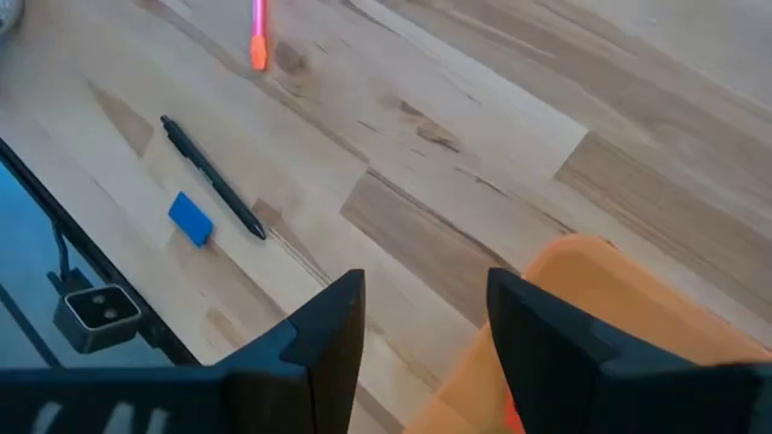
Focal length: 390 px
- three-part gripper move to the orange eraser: Left: 0.11 meters, up: 0.07 meters, forward: 0.22 meters.
